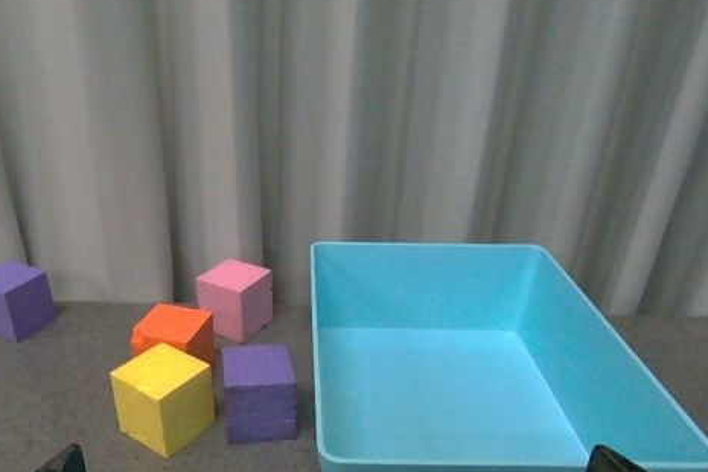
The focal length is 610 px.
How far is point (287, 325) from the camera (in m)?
0.699
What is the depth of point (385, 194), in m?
0.725
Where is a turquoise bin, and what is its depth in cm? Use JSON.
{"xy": [474, 378], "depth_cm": 59.6}
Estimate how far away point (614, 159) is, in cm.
67.8
